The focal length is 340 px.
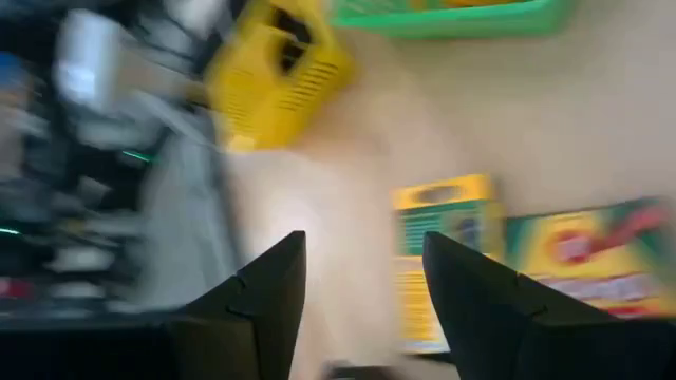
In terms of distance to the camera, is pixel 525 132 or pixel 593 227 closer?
pixel 593 227

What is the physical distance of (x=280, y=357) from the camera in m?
0.075

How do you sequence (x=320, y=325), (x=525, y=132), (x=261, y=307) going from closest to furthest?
(x=261, y=307), (x=525, y=132), (x=320, y=325)

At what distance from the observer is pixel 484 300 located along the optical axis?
7.0 cm

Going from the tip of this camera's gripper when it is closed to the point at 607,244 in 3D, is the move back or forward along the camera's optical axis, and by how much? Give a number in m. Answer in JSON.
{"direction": "forward", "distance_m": 0.054}

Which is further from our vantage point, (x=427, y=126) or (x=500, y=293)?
(x=427, y=126)

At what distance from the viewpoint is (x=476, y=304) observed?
0.073 m

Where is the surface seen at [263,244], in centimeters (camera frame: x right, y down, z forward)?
(-8.2, 6.4, 38.6)

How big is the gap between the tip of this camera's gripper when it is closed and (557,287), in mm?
124

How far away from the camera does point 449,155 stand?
0.236 m

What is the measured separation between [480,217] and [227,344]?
184 mm

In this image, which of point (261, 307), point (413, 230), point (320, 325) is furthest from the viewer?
point (320, 325)

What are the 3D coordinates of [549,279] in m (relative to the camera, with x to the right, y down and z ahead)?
(0.110, 0.047, 0.175)

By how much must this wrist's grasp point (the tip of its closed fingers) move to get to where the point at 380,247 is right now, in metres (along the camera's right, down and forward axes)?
(0.024, 0.029, 0.161)

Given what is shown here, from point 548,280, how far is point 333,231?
0.174 metres

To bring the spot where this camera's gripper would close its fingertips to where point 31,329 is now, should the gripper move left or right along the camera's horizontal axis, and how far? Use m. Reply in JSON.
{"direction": "left", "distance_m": 0.041}

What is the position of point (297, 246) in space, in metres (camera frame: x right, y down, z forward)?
(-0.010, 0.016, 0.091)

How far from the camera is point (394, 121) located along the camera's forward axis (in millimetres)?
271

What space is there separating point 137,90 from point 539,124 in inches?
14.91

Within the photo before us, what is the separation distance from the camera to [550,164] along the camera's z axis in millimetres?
192

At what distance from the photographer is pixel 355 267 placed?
287 millimetres

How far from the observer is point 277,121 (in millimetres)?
318

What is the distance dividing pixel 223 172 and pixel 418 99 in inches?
12.16

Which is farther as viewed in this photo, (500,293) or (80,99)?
(80,99)

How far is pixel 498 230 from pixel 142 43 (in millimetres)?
420

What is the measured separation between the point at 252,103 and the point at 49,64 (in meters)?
0.264

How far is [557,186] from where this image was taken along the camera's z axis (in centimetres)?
18.9
